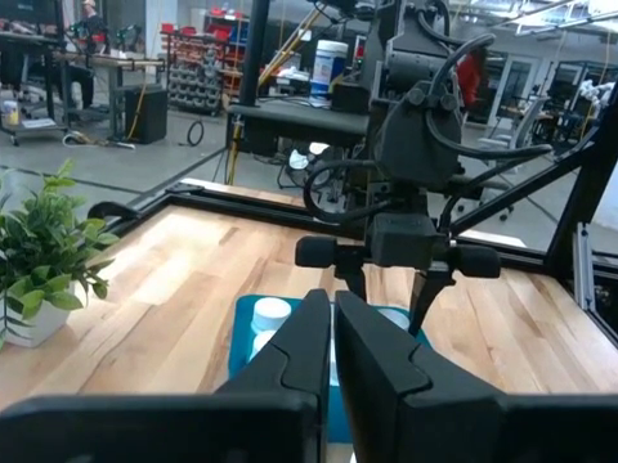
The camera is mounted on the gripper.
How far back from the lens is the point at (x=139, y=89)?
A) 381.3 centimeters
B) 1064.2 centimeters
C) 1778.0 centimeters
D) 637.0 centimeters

A

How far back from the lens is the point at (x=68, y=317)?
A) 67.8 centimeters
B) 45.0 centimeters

B

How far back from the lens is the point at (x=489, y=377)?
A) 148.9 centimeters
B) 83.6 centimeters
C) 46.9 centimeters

C

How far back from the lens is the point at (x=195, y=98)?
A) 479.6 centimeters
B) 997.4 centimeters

A

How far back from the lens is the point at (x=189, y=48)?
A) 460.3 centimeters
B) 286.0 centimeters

A

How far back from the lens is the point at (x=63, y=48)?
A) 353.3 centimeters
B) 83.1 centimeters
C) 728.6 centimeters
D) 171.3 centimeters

A

